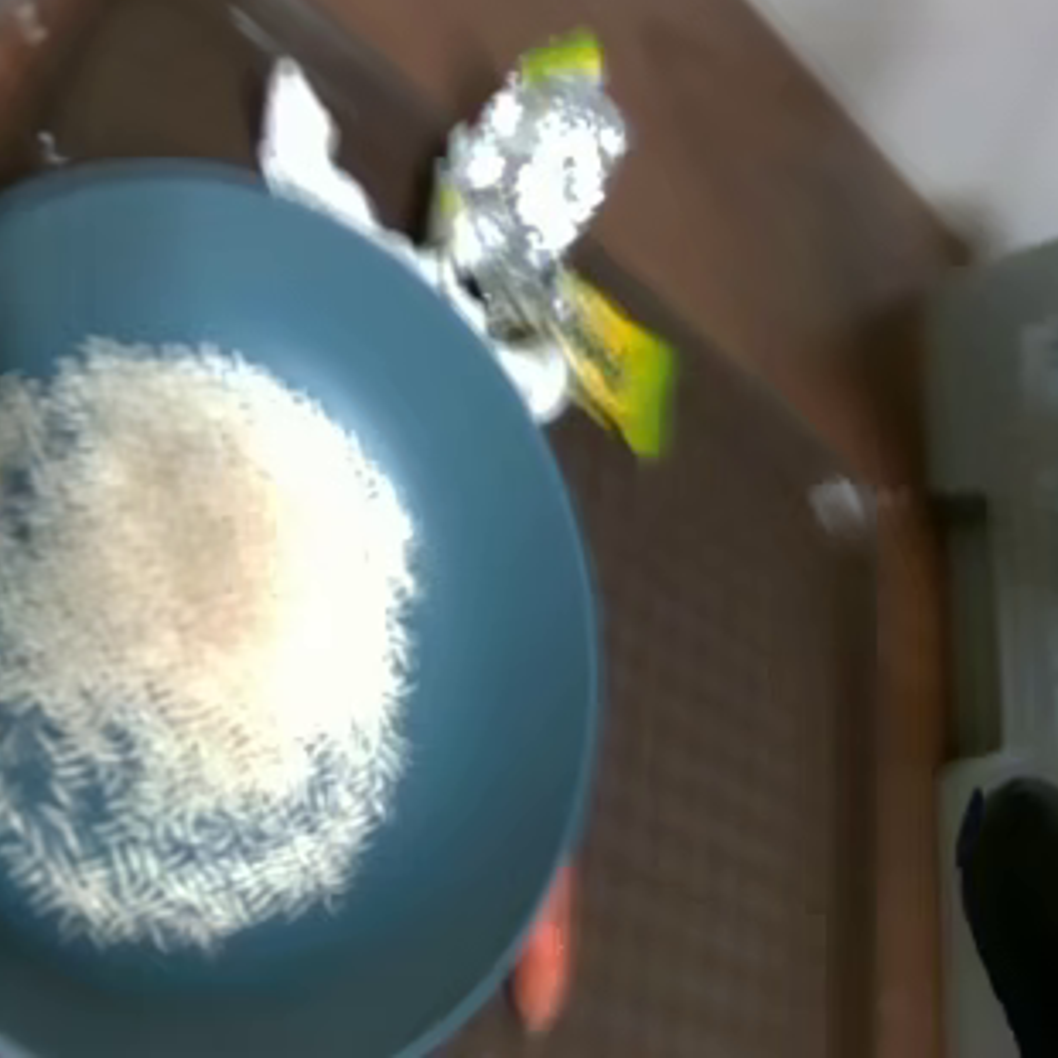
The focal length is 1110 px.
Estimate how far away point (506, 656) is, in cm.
31.2
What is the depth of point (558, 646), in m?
0.307
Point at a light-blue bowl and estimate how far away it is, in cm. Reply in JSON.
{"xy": [155, 254], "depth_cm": 27.2}
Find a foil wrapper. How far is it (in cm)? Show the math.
Location: (527, 165)
Edges: (482, 294), (578, 35)
Size in pixels = √((578 - 482)² + (294 - 35)²) = 276 px
Actual size ≈ 9.6 cm
Distance = focal length × actual size / size in pixels = 1110 × 9.6 / 276 = 38.6 cm
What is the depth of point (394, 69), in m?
0.376
